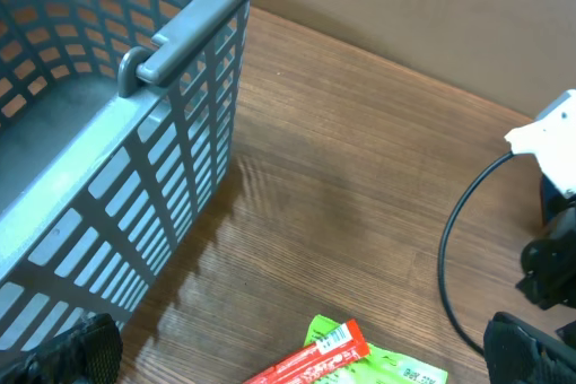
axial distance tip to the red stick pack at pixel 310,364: 165 mm.
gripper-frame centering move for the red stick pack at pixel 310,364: Right: 5 mm and down: 206 mm.
